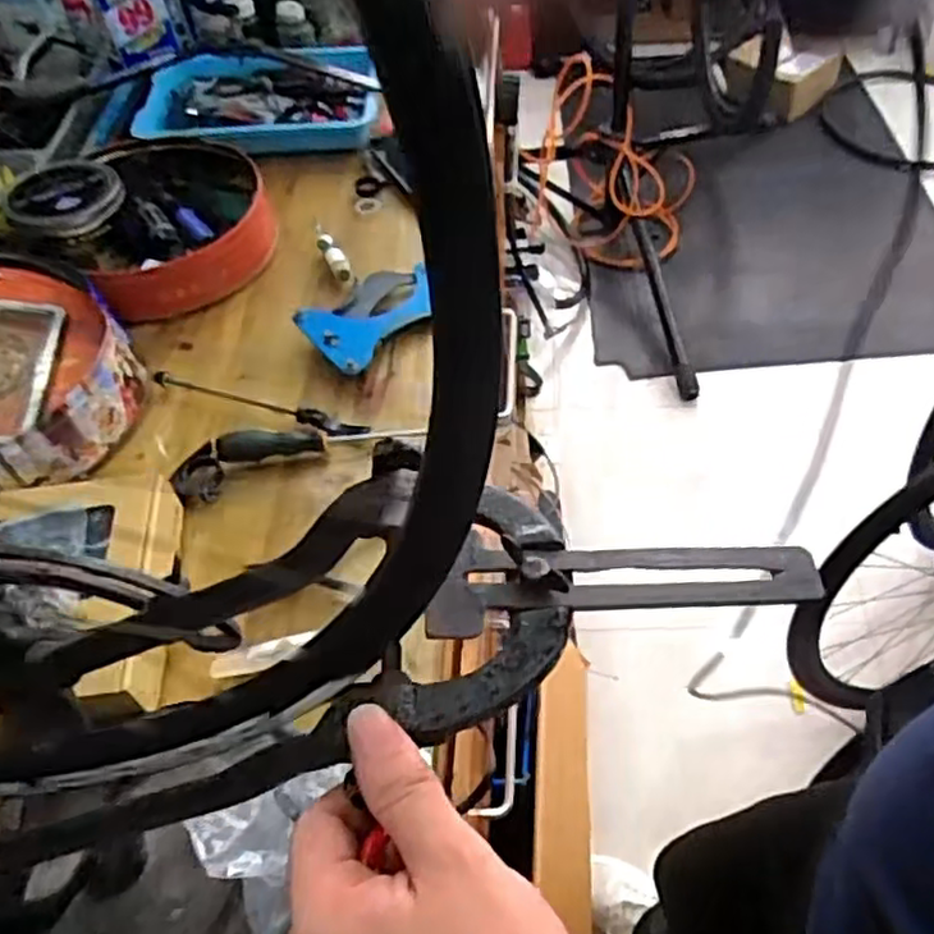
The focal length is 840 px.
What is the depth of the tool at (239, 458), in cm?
81.5
